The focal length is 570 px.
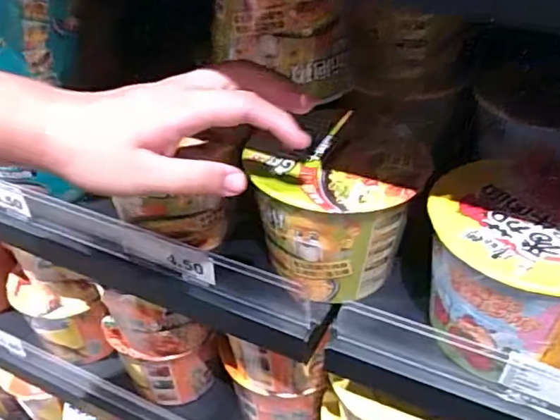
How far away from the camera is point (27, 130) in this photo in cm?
32.8

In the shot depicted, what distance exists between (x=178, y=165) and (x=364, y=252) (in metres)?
0.151

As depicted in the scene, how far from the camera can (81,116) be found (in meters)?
0.334

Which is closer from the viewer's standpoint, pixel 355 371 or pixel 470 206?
pixel 470 206

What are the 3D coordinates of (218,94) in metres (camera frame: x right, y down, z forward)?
(-0.036, -0.068, 0.335)

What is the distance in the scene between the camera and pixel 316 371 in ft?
1.794

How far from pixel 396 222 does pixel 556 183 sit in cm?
10.7

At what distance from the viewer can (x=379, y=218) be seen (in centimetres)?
37.9

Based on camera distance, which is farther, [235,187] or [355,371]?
[355,371]

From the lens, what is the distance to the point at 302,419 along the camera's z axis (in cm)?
61.6

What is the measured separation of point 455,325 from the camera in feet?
1.227

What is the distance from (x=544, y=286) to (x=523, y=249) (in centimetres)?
3.2

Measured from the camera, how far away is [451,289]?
1.188 feet

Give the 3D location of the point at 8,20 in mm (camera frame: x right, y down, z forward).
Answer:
(-205, -144, 428)

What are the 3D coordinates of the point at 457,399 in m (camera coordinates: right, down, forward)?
(0.118, 0.126, 0.378)

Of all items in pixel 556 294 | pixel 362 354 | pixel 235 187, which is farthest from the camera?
pixel 362 354

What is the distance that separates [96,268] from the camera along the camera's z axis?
498 millimetres

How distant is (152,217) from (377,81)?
22.9cm

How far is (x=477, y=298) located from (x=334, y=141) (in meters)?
0.159

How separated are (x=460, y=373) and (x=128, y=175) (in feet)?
0.846

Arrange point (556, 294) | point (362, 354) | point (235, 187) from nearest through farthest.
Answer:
point (556, 294), point (235, 187), point (362, 354)

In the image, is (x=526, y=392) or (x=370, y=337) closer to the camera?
(x=526, y=392)

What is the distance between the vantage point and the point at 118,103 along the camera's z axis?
339 millimetres
